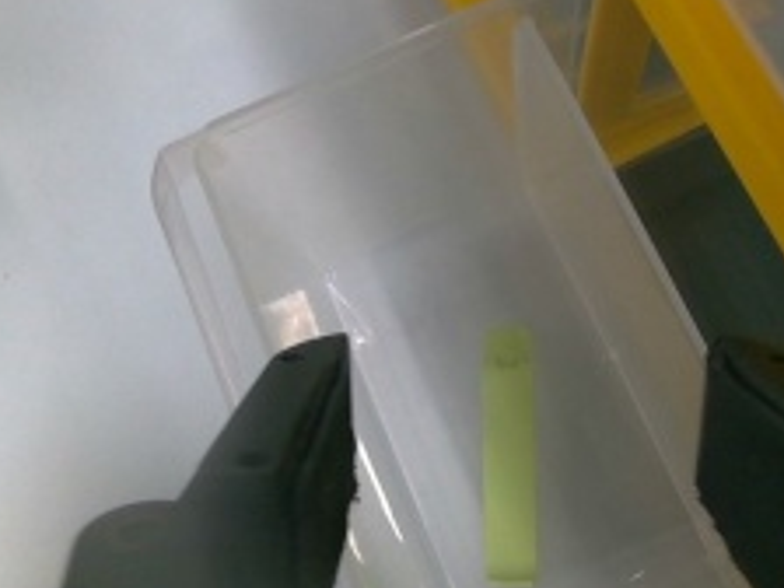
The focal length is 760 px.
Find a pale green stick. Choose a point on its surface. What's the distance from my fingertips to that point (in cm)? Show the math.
Where the fingertips would meet: pixel (520, 389), depth ≈ 11.2 cm
Pale green stick: pixel (509, 453), depth ≈ 19.4 cm
Forward = object depth - fingertip depth = 19.4 - 11.2 = 8.2 cm
Right of the fingertips ≈ 0.3 cm
Down from the fingertips ≈ 2.1 cm
Distance = √(forward² + right² + down²) = √(8.2² + 0.3² + 2.1²) = 8.5 cm
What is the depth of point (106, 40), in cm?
26.6
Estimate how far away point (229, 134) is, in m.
0.143
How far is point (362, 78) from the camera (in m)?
0.145
